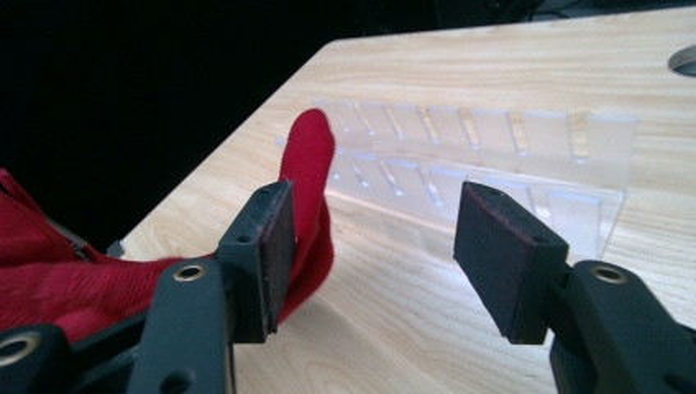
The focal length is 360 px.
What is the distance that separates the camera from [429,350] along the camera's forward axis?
236mm

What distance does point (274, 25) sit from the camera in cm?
105.0

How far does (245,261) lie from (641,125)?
0.333 metres

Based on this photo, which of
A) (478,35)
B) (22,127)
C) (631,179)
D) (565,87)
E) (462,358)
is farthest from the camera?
(22,127)

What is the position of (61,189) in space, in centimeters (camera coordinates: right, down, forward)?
(-67.2, -1.6, 83.2)

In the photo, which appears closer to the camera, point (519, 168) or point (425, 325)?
point (425, 325)

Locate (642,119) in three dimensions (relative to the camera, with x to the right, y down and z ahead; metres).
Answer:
(0.236, -0.062, 0.283)

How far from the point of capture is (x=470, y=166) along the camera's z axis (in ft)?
1.047

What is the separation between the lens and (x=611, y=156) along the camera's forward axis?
0.766 ft

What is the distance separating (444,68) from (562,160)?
0.243 metres

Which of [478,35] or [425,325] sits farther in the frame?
[478,35]

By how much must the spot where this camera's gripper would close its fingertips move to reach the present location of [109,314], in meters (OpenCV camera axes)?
(-0.105, 0.041, 0.030)

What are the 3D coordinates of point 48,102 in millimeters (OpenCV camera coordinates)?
(-649, -204, 768)

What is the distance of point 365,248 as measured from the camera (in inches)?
12.41

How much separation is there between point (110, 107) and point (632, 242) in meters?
0.998

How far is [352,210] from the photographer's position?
13.94 inches

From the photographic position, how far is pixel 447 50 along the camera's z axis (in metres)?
0.478

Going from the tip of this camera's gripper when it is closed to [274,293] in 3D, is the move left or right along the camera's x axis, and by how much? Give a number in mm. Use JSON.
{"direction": "left", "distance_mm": 26}

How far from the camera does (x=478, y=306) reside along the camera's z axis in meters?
0.241

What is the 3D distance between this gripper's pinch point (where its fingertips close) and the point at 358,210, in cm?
23.8

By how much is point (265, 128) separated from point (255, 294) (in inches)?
20.08

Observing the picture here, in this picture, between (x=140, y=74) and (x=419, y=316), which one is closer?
(x=419, y=316)

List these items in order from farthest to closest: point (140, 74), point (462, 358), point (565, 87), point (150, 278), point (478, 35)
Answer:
point (140, 74) > point (478, 35) > point (565, 87) > point (462, 358) > point (150, 278)

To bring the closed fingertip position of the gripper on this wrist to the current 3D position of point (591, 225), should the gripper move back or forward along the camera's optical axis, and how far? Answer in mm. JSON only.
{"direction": "forward", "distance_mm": 83}

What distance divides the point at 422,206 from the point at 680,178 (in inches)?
6.81

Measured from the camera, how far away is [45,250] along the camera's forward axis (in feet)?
0.596

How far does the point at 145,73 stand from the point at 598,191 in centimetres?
96.0
